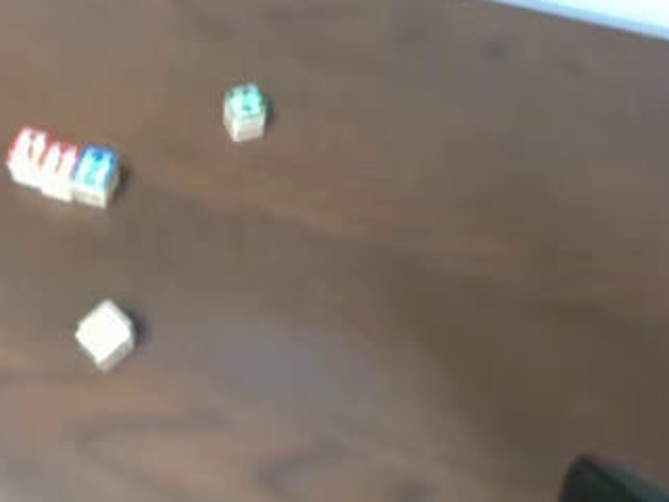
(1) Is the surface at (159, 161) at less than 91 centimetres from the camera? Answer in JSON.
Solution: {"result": true}
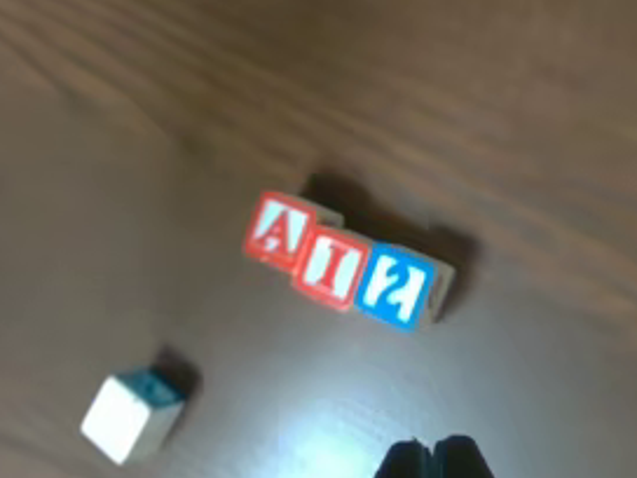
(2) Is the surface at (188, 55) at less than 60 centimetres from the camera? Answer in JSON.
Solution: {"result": true}
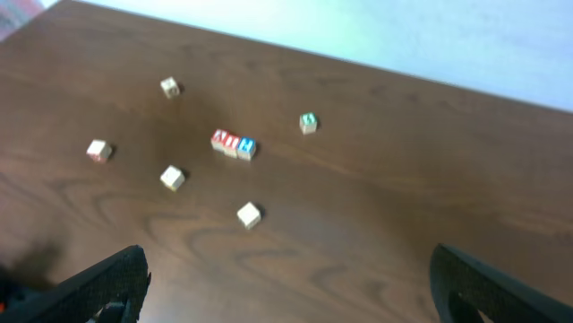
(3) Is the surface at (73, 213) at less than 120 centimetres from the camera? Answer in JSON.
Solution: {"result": true}
